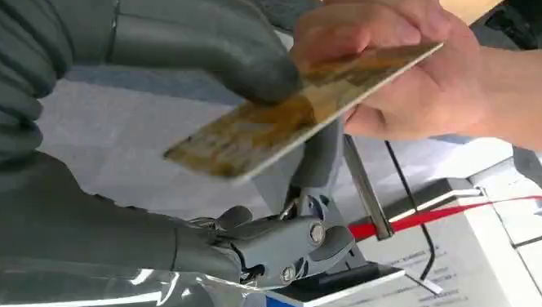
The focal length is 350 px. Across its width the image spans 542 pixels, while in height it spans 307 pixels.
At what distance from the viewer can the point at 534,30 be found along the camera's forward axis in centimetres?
74.3

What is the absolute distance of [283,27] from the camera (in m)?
1.46

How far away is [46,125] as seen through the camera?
5.207 feet

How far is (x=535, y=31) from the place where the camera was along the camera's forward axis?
0.74 m
